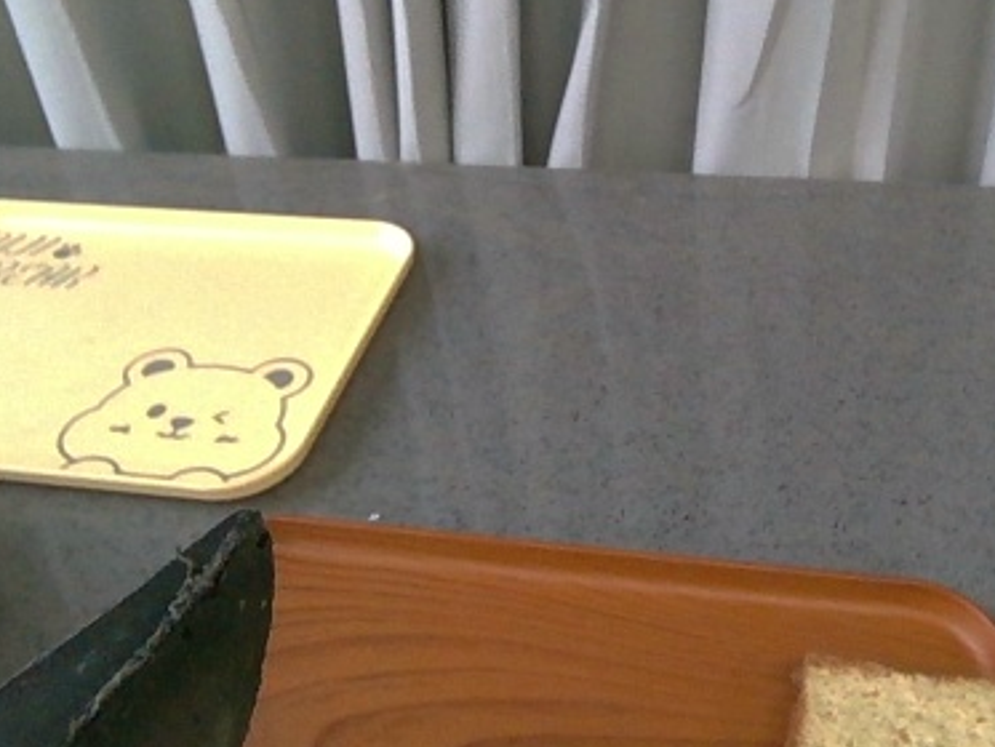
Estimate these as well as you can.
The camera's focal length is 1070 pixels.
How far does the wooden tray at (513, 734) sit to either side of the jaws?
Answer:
left: 1.8 inches
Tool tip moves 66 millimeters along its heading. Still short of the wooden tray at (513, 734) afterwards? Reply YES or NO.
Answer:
YES
